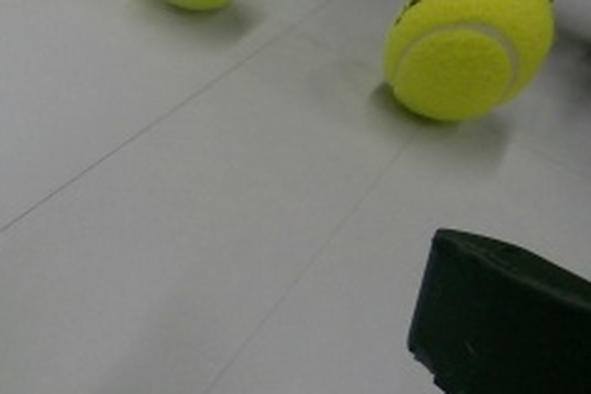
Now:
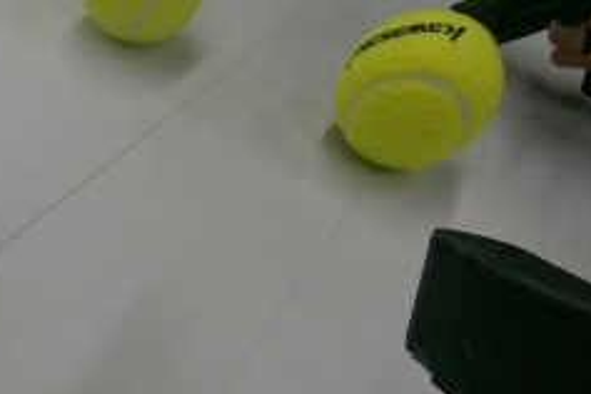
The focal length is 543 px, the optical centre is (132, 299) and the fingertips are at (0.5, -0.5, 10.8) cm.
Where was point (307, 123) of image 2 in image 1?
[358, 82]
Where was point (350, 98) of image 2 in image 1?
[400, 50]
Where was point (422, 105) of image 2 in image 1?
[471, 52]
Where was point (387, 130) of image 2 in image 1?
[436, 80]
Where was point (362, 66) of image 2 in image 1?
[412, 19]
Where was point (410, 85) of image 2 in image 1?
[459, 33]
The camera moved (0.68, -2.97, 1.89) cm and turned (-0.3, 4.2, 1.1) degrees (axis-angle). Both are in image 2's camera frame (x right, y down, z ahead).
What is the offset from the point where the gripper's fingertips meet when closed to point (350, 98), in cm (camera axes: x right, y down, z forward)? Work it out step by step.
In image 1: (400, 50)
Lens distortion: small
Corrected for the turn = (400, 50) rotated by (0.3, -4.2, -1.1) degrees = (348, 50)
Parallax in y = 50 - 98 = -48 px
Pixels from centre = 50 - 299 = -249 px
Depth = (focal length * move down - pixels from centre * move ahead) / parallax = (543 * (-2.97) - (-249) * 1.89) / (-48) = (-1612.71 - (-470.61)) / (-48) = -1142.1 / (-48) = 23.8 cm
Right of the camera = (x - centre x) * depth / focal length = (350 - 132) * 23.8 / 543 = 9.6 cm
Down from the camera = (y - centre y) * depth / focal length = (98 - 299) * 23.8 / 543 = -8.8 cm
Offset = (right, down, depth) - fingertips = (9.6, -8.8, 23.8) - (0.5, -0.5, 10.8) = (9.1, -8.3, 13.0) cm
Would closing now pinch that exact spot? no
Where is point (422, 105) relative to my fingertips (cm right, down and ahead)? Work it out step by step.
In image 1: (471, 52)
Lens distortion: small
Corrected for the turn = (471, 52) rotated by (0.3, -4.2, -1.1) degrees = (414, 53)
Parallax in y = 53 - 105 = -52 px
Pixels from centre = 53 - 299 = -246 px
Depth = (focal length * move down - pixels from centre * move ahead) / parallax = (543 * (-2.97) - (-246) * 1.89) / (-52) = (-1612.71 - (-464.94)) / (-52) = -1147.77 / (-52) = 22.1 cm
Right of the camera = (x - centre x) * depth / focal length = (422 - 132) * 22.1 / 543 = 11.8 cm
Down from the camera = (y - centre y) * depth / focal length = (105 - 299) * 22.1 / 543 = -7.9 cm
Offset = (right, down, depth) - fingertips = (11.8, -7.9, 22.1) - (0.5, -0.5, 10.8) = (11.3, -7.4, 11.3) cm
Would closing now pinch that exact spot? no
